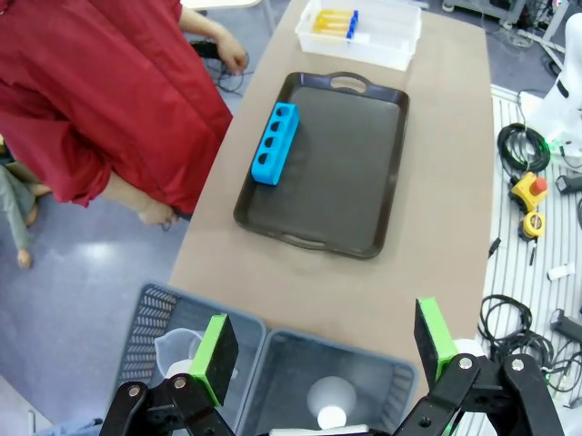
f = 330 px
In this picture, how far from the camera is point x=15, y=294? Round it.
~66 inches
ok so point x=111, y=13 and point x=448, y=170, which one is further away from the camera in this shot
Point x=448, y=170
Judging from the image, how far is point x=7, y=204 from point x=15, y=294? Round it.
~26 inches
I'm wondering how far point x=111, y=13 is from point x=448, y=170. Round it.
~28 inches
Depth to point x=345, y=24, please. Round it.
~30 inches
How far is point x=325, y=399 to point x=345, y=24? Round it.
~33 inches
